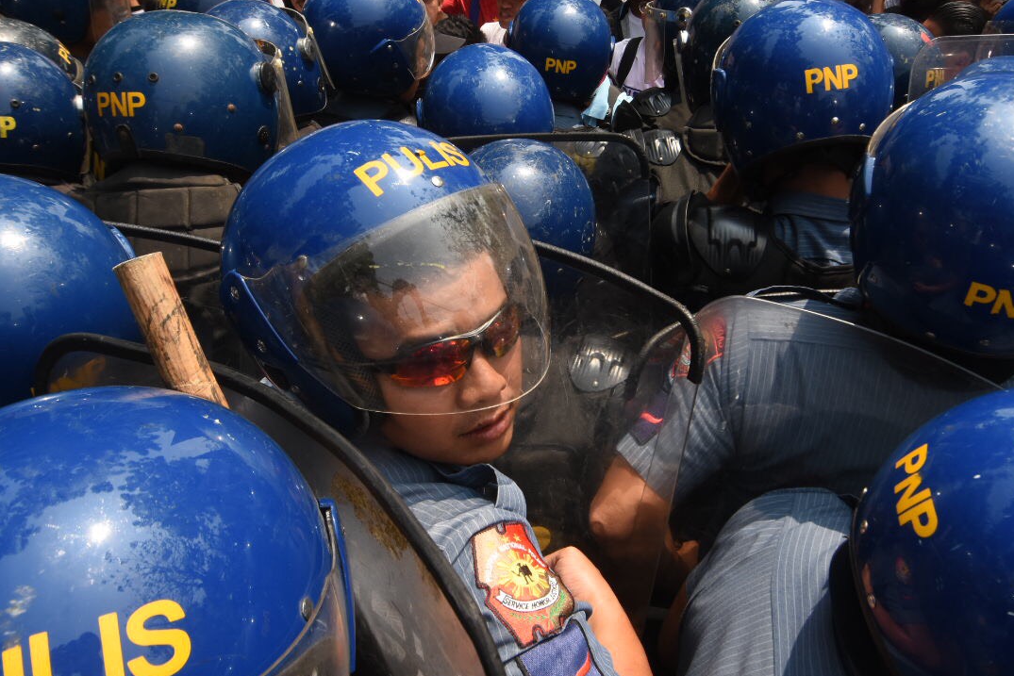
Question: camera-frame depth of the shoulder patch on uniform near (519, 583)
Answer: 0.731 meters

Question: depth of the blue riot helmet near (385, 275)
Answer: 0.800 meters

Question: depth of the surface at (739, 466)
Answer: 1.011 meters

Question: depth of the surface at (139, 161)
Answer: 1.414 meters

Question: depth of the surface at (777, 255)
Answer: 1.303 meters

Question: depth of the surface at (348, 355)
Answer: 0.809 meters

